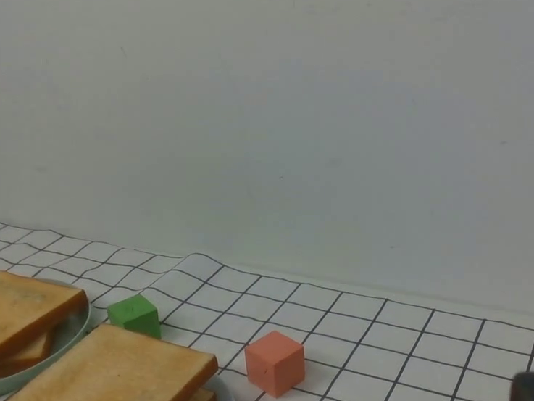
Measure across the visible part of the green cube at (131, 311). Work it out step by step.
Actual size ~ 4.6 cm
Edges: (110, 305), (158, 319)
Size in pixels = sqrt((158 - 110)**2 + (319 - 305)**2) = 50 px
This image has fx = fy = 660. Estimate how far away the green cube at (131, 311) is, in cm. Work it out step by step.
Depth = focal length * actual size / size in pixels = 660 * 4.6 / 50 = 60.7 cm
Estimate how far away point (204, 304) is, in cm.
67.6
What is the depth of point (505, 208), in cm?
58.5
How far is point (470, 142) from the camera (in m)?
0.572
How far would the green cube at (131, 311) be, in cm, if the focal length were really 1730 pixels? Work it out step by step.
Depth = focal length * actual size / size in pixels = 1730 * 4.6 / 50 = 159.2 cm
